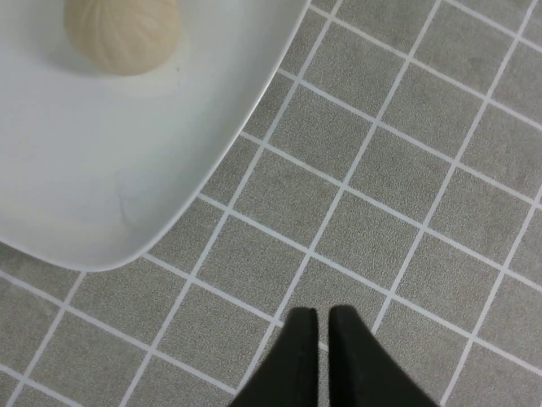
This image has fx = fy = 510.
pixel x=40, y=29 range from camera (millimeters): 257
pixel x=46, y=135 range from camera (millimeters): 259
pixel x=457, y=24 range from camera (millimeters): 259
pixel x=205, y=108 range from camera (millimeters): 260
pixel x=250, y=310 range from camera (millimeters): 249
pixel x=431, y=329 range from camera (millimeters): 248
